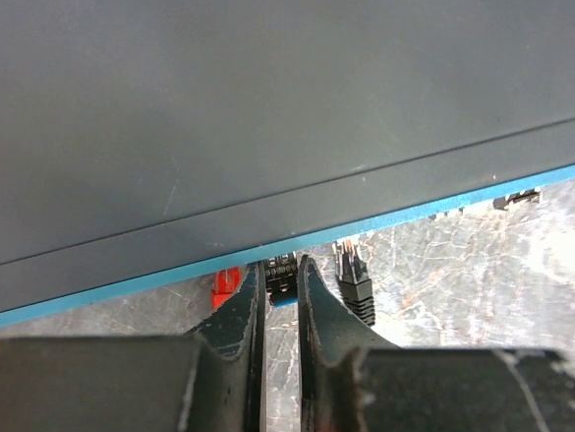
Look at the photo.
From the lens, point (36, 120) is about 4.7 inches away.
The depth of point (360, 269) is 6.6 inches.
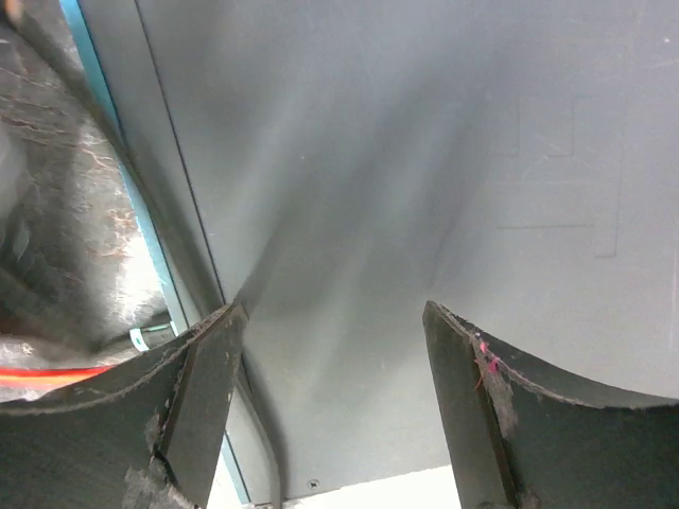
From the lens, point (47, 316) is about 7.2 inches away.
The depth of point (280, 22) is 4.9 inches.
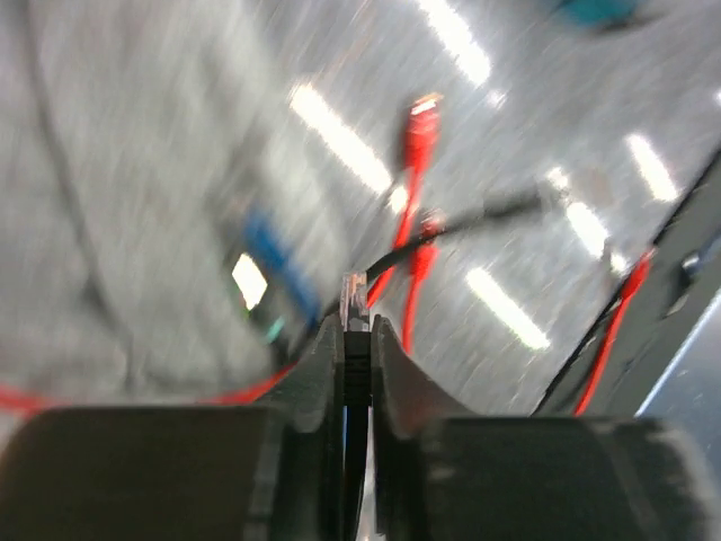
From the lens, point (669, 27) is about 13.3 inches away.
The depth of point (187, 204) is 8.5 inches.
